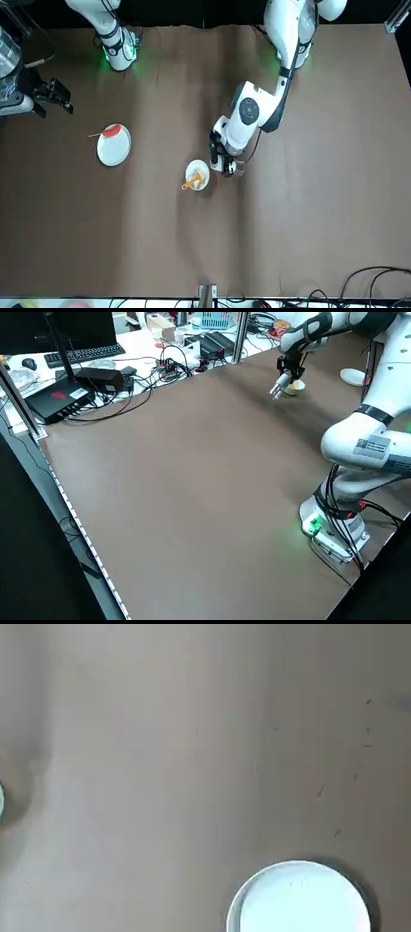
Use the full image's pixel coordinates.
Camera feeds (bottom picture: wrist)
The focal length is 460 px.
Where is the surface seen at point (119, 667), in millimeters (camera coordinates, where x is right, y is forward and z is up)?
(-110, 645, 144)

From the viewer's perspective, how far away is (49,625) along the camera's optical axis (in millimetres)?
666

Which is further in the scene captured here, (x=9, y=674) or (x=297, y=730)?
(x=9, y=674)

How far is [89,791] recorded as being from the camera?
2.118 ft

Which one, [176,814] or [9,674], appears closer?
[176,814]

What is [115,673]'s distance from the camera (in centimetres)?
64.6

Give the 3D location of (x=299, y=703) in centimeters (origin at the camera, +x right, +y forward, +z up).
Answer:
(12.1, 59.8, 9.5)

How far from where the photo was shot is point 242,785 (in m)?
0.606

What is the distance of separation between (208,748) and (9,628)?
1.042 ft

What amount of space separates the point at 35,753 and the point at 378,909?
504 millimetres

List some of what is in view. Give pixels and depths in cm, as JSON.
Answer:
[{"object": "white plate", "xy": [301, 912], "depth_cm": 57.9}]

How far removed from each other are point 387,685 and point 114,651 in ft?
1.180

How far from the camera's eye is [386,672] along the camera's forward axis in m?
0.578

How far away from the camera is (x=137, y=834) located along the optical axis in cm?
63.0

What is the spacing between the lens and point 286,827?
1.944 feet

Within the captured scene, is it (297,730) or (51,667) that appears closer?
(297,730)

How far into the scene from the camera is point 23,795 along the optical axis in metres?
0.663

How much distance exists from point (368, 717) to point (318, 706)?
0.065 m
